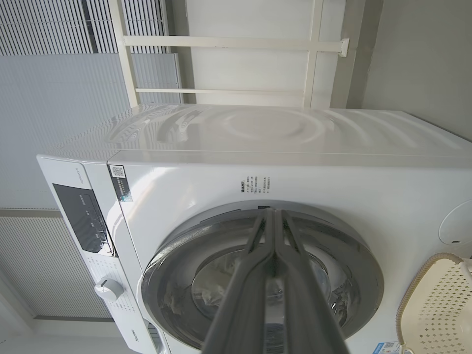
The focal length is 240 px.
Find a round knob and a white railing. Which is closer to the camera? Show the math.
Round knob: pixel (108, 289), depth ≈ 40.7 cm
White railing: pixel (312, 45), depth ≈ 95.4 cm
Depths: 40.7 < 95.4
Closer to the camera: round knob
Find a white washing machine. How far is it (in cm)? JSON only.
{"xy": [167, 177], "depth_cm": 32.5}
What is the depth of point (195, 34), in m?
0.961
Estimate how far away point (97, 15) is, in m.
0.939
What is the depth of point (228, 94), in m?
1.055
